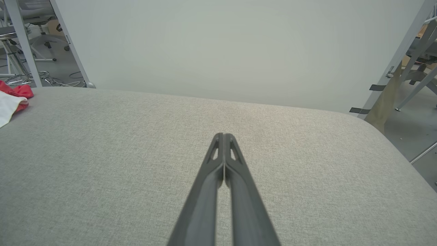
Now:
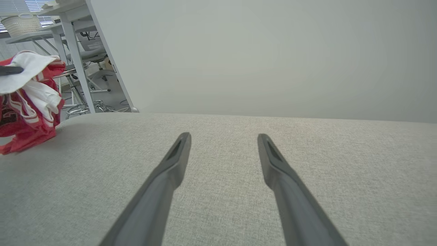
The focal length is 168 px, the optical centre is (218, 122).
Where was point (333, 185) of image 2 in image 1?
[250, 146]
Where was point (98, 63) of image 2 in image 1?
[39, 26]
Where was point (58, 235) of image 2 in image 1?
[42, 186]
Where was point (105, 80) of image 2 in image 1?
[49, 47]
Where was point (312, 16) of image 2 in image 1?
[259, 19]
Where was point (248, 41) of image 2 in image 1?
[207, 31]
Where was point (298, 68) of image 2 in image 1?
[247, 61]
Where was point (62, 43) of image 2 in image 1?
out of view
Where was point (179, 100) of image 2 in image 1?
[140, 79]
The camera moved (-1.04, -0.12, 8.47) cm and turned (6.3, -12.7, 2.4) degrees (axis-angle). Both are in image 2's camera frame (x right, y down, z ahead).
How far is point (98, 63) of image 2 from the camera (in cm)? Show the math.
In image 1: (39, 26)
Lens distortion: too large to triangulate
Depth by eye ≈ 226.2 cm
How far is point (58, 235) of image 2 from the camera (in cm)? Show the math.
In image 1: (42, 186)
Lens distortion: too large to triangulate
Depth by eye ≈ 18.2 cm
